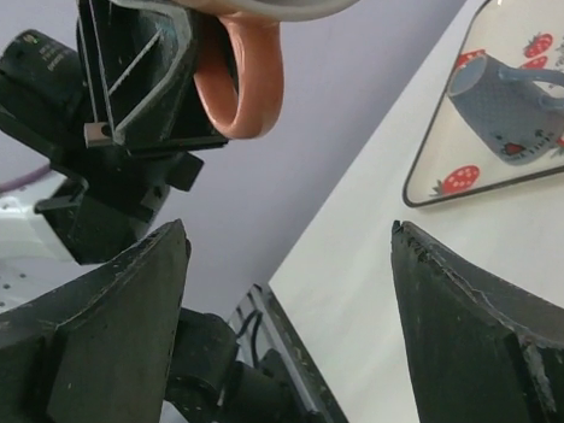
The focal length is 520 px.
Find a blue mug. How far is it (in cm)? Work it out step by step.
Pixel: (510, 111)
Opposite edges: (454, 74), (562, 132)
Size in pixels = √((562 - 454)² + (132 - 74)²) = 123 px
Physical size ≈ 10.2 cm
Distance = focal length × physical size / size in pixels = 520 × 10.2 / 123 = 43.1 cm
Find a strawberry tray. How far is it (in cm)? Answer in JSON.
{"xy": [538, 23], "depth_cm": 58.0}
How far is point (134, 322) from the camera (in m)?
0.099
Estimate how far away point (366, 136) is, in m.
0.862
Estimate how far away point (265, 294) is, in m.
0.793
